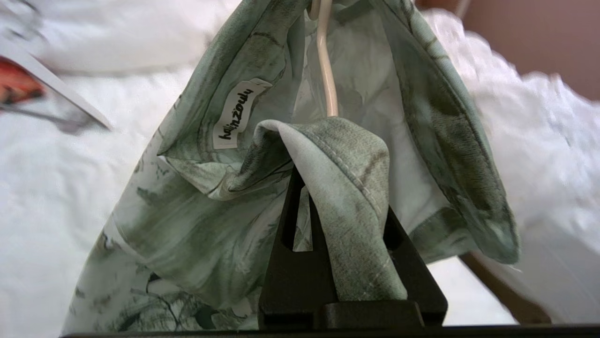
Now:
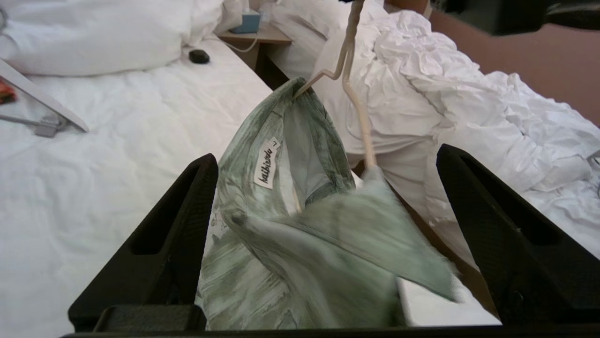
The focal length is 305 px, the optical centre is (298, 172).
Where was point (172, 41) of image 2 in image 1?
[196, 39]
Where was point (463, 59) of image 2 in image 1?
[499, 64]
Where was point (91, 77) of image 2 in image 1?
[117, 76]
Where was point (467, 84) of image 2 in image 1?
[503, 87]
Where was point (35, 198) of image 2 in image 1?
[54, 194]
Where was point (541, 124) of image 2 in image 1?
[587, 132]
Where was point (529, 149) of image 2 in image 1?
[575, 159]
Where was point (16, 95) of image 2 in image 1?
[45, 92]
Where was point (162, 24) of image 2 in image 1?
[188, 23]
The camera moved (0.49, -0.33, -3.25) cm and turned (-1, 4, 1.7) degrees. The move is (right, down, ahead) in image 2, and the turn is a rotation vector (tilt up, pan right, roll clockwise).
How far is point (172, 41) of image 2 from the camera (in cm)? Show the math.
Same point in image 1: (196, 39)
Lens distortion: small
Without the rotation = (196, 39) rotated by (1, -4, -1.7) degrees = (167, 32)
Shift in y = 32 - 41 = -9 px, too small to triangulate
Estimated depth ~ 81.1 cm
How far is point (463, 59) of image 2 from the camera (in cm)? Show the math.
Same point in image 1: (499, 64)
Lens distortion: small
Without the rotation = (499, 64) rotated by (1, -4, -1.7) degrees = (468, 57)
Shift in x = 468 - 463 = 5 px, too small to triangulate
Estimated depth ~ 138.6 cm
